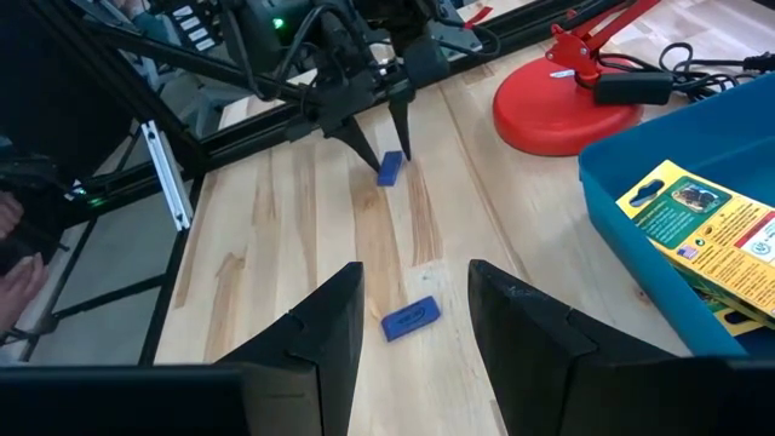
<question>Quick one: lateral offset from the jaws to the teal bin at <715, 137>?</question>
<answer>right: 0.252 m</answer>
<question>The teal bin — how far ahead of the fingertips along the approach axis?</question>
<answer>0.220 m</answer>
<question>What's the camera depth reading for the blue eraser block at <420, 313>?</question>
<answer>0.328 m</answer>
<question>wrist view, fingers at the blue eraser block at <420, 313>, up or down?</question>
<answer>down</answer>
